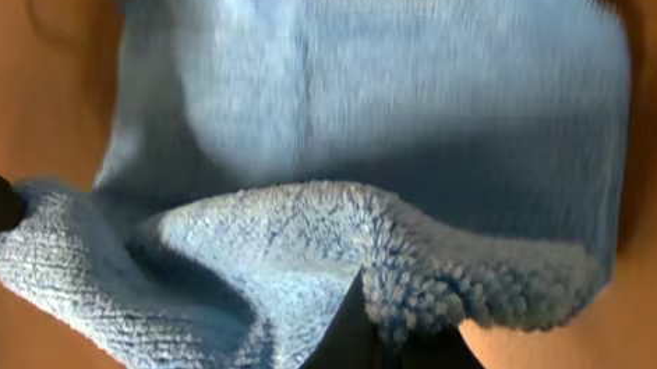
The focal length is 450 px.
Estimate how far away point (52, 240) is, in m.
0.20
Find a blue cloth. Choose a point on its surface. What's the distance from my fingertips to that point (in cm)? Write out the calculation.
Where the fingertips would meet: at (388, 295), depth ≈ 9.5 cm
Blue cloth: at (373, 107), depth ≈ 21.7 cm
Forward = object depth − fingertip depth = 21.7 − 9.5 = 12.2 cm
Right of the fingertips ≈ -0.8 cm
Down from the fingertips ≈ -4.5 cm
Straight-line distance = √(forward² + right² + down²) = √(12.2² + (-0.8)² + (-4.5)²) = 13.0 cm
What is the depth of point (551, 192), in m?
0.18
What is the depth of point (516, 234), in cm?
18.2
